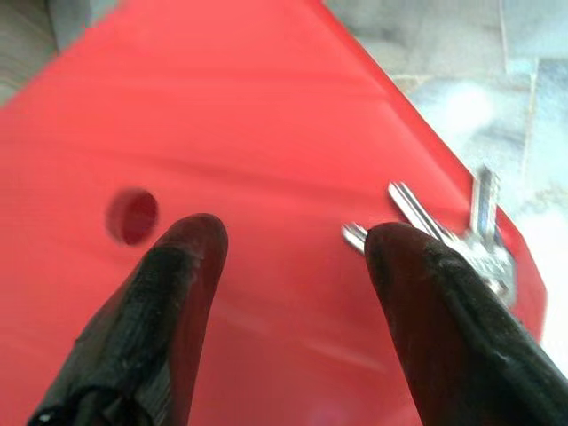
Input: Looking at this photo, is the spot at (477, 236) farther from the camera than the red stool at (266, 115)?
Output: no
